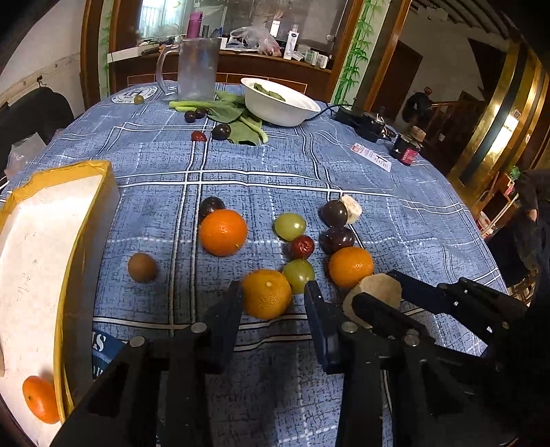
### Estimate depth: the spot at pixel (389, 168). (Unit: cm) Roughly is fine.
34 centimeters.

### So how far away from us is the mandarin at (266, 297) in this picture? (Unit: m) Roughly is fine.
I'd say 0.12 meters.

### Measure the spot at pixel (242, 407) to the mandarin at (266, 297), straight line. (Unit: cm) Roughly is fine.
7 centimeters or so.

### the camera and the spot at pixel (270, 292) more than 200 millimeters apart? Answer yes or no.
No.

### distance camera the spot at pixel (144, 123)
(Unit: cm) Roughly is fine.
Its depth is about 27 centimeters.

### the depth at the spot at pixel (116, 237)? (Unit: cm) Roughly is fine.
Close to 14 centimeters.

